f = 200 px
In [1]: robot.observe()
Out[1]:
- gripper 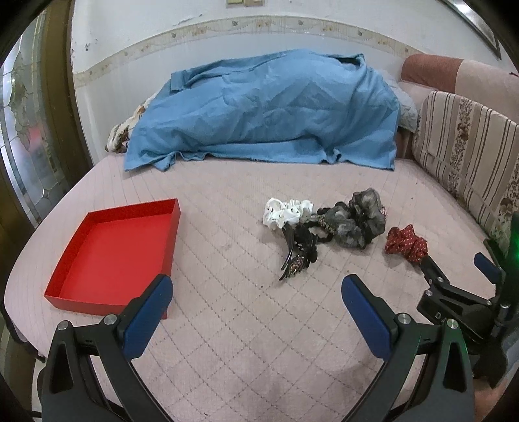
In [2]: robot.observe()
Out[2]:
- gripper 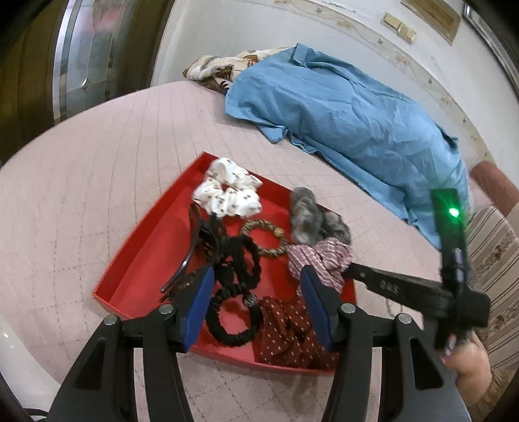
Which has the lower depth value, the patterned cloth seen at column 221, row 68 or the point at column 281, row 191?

The point at column 281, row 191.

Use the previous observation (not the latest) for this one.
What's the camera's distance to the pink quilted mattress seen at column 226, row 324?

21.4cm.

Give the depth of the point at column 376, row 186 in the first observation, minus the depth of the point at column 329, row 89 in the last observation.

-7.8cm.

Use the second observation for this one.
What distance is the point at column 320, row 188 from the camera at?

41.5cm.

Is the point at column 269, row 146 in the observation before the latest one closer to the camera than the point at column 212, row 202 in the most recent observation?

No.

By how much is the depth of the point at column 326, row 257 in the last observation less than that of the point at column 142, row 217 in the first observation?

17.0cm.

